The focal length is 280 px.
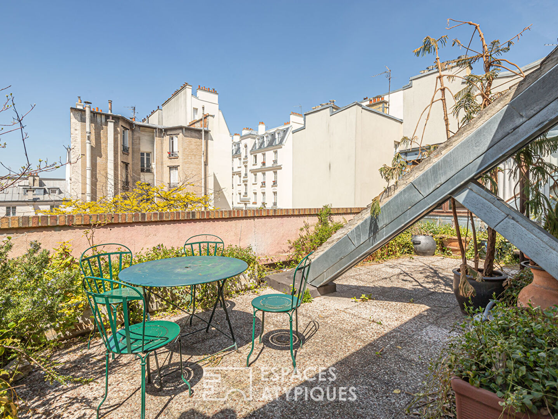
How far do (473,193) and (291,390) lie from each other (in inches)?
103

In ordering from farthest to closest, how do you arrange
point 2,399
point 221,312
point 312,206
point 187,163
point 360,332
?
point 187,163, point 312,206, point 221,312, point 360,332, point 2,399

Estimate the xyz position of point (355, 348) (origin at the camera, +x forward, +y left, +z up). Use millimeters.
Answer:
(3144, -858, -1543)

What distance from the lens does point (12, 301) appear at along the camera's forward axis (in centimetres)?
234

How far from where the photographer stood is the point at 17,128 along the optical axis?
2.09m

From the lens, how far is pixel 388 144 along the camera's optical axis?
1565 centimetres

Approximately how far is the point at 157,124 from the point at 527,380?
2792 cm

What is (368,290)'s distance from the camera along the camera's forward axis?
5230mm

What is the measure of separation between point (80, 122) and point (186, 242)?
17.5 m

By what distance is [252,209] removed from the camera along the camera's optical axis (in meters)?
6.50

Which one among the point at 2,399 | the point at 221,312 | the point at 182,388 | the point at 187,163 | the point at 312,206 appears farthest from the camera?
the point at 187,163

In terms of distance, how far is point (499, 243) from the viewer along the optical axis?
6.52 m

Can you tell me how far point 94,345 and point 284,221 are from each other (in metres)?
4.41

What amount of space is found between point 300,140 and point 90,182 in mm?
13650

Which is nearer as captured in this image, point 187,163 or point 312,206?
point 312,206

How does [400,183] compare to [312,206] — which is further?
[312,206]

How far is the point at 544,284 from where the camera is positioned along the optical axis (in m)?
2.67

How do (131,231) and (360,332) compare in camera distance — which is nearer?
(360,332)

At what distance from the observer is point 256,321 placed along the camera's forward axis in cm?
392

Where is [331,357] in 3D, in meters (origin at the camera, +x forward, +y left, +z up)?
(2.97, -0.56, -1.55)

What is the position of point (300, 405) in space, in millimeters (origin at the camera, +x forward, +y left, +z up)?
(2255, -176, -1564)

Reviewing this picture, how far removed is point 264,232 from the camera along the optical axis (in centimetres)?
649

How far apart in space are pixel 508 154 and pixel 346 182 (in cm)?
1193
